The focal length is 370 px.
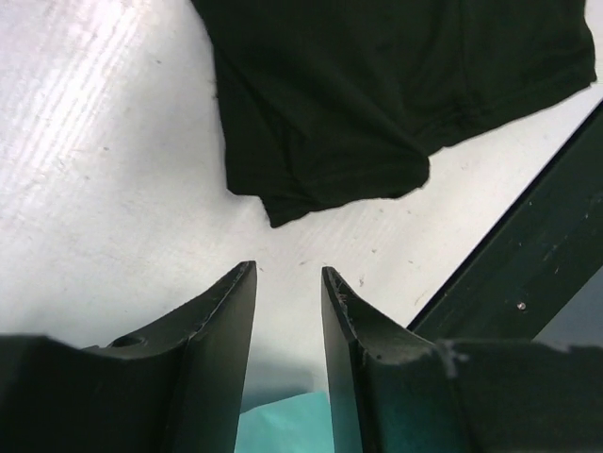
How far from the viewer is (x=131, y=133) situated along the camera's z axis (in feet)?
0.58

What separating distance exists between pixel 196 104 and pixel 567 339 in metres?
0.41

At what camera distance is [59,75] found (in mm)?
159

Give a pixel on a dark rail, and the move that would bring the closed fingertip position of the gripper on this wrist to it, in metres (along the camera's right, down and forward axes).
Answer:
[528,255], offset (0.191, 0.003, 0.149)

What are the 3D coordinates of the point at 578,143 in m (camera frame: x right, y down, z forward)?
(0.202, -0.063, 0.266)

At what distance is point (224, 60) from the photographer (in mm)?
172

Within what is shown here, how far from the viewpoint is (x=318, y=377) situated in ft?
0.94

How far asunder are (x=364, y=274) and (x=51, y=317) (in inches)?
7.50

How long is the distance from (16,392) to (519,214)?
0.31 metres

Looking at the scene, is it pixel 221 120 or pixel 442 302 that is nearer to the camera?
pixel 221 120

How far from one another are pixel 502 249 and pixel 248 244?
0.659 feet

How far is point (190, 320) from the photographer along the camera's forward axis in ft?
0.29

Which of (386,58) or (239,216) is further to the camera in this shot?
(239,216)

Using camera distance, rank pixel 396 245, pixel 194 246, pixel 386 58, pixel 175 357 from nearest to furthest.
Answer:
pixel 175 357 < pixel 386 58 < pixel 194 246 < pixel 396 245

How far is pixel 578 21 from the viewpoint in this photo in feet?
0.69

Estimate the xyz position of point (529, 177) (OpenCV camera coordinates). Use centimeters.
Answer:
(16.7, -3.8, 26.6)

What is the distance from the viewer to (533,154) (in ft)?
0.84

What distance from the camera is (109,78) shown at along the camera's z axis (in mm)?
165
